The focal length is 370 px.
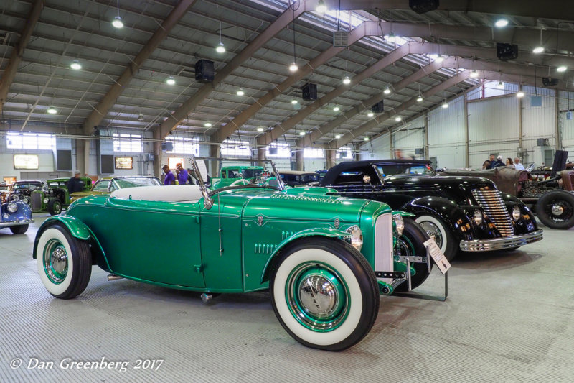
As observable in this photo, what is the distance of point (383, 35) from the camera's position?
48.2ft

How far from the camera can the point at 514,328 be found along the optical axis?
2.65 m

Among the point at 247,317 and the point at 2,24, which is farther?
the point at 2,24

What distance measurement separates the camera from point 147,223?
3.21 m

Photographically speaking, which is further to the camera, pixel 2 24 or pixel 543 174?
pixel 2 24

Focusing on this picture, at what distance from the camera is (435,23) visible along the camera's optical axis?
13.5 m

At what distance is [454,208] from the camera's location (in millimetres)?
4598

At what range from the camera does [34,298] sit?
11.8ft

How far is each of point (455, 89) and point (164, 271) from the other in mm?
28712

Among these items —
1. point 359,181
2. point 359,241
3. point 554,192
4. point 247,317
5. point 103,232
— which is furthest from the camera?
point 554,192

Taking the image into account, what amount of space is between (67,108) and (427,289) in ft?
65.3

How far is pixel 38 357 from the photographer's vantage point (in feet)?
7.72

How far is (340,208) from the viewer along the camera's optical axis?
2623mm

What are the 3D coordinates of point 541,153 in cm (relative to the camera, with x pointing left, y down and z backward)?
(-1614, -241, -2366)

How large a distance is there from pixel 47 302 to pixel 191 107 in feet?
56.4

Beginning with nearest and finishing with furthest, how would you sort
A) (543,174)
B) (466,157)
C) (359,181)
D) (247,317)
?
1. (247,317)
2. (359,181)
3. (543,174)
4. (466,157)

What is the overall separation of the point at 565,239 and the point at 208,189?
20.5 feet

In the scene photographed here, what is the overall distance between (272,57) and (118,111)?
884cm

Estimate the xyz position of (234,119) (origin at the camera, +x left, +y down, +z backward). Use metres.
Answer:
(3.29, -4.48, -23.27)

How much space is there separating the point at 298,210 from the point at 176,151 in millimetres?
23715

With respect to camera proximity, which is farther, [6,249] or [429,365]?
[6,249]

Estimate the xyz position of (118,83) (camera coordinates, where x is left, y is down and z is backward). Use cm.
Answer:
(756, -482, -1669)

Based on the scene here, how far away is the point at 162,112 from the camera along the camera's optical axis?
827 inches
